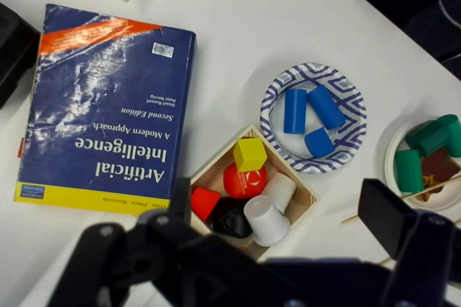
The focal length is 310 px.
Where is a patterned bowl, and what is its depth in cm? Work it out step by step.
Location: (309, 75)
Edges: (277, 77), (352, 157)
Size in the image = √((352 - 277)² + (157 - 77)²) = 110 px
Real size ≈ 15.3 cm
Distance = focal length × real size / size in the image = 310 × 15.3 / 110 = 43.1 cm
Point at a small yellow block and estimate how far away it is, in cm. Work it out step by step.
Location: (250, 154)
Edges: (247, 138), (252, 170)
Size in the image = √((252 - 247)² + (170 - 138)²) = 32 px
Real size ≈ 4.1 cm
Distance = focal length × real size / size in the image = 310 × 4.1 / 32 = 39.7 cm
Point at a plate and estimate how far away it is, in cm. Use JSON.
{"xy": [444, 199], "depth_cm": 48.4}
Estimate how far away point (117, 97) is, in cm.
38.9
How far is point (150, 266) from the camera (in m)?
0.116
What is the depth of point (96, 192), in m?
0.383
